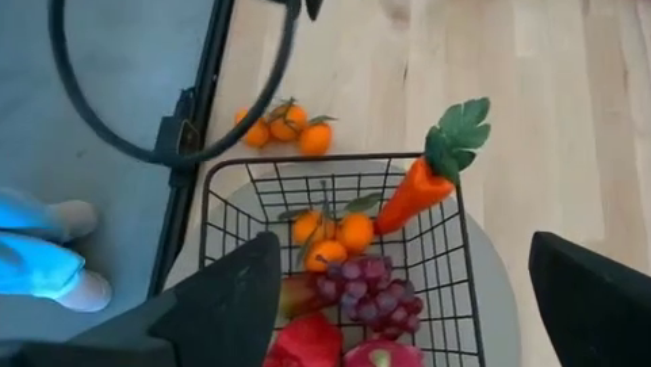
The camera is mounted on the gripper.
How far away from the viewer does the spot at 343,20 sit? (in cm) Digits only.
59.5
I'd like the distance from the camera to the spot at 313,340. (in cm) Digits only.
39.0
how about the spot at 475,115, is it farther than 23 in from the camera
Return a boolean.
false
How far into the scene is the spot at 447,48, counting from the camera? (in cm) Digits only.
57.6
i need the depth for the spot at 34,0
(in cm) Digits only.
144.2
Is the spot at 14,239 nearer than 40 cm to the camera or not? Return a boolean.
false
